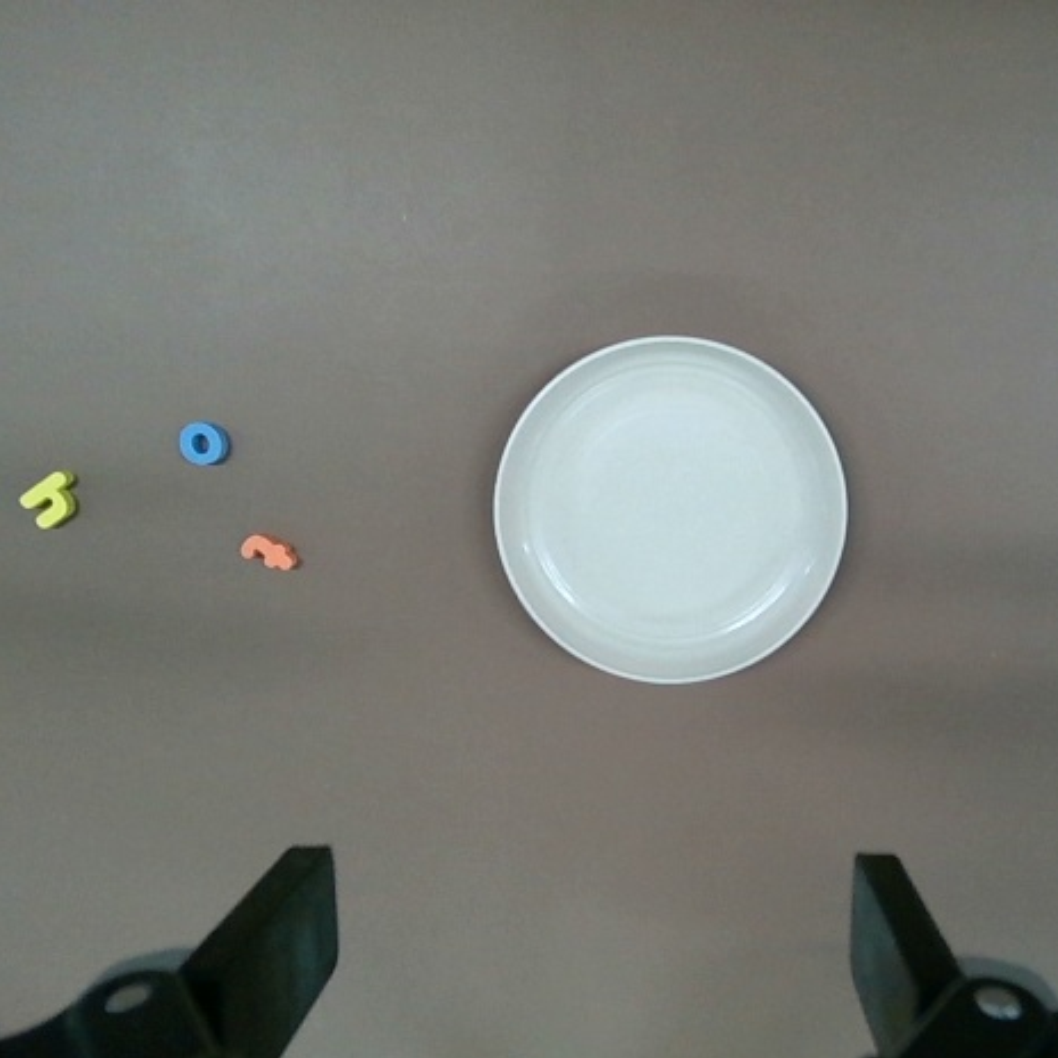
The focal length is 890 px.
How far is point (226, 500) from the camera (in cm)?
52.7
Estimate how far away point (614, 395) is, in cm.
49.8
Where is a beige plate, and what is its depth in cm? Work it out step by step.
Pixel: (673, 507)
Opposite edges: (493, 510), (847, 510)
Apparent size = 847 - 493 = 354 px
Physical size ≈ 19.9 cm
Distance from the camera = focal length * physical size / apparent size = 890 * 19.9 / 354 = 50.0 cm
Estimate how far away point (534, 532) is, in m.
0.516
